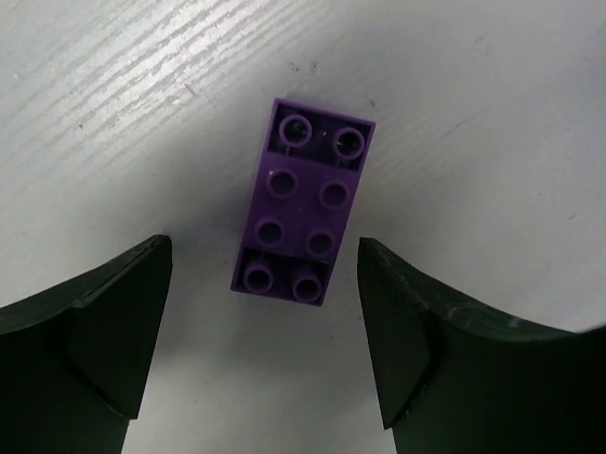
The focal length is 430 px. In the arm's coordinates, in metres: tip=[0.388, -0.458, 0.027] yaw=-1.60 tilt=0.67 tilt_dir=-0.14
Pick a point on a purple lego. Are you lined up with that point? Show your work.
Purple lego: at (306, 202)
Going straight down, the gripper lands at: (262, 246)
Gap right in the image ~ 0.013 m
Gap up in the image ~ 0.018 m
Image right, in the arm's axes = (cos(yaw), sin(yaw)) = (cos(-1.60), sin(-1.60)) = (-0.029, -1.000)
Image up, in the arm's axes = (-sin(yaw), cos(yaw)) = (1.000, -0.029)
Move = gap right * image right + gap up * image up = 0.013 * (-0.029, -1.000) + 0.018 * (1.000, -0.029) = (0.018, -0.014) m
New position = tip + move = (0.388, -0.458) + (0.018, -0.014) = (0.406, -0.472) m
Distance to move = sqrt(0.018**2 + (-0.014)**2) = 0.023 m
Lined up (within 0.02 m)? 0.023 >= 0.02, so no
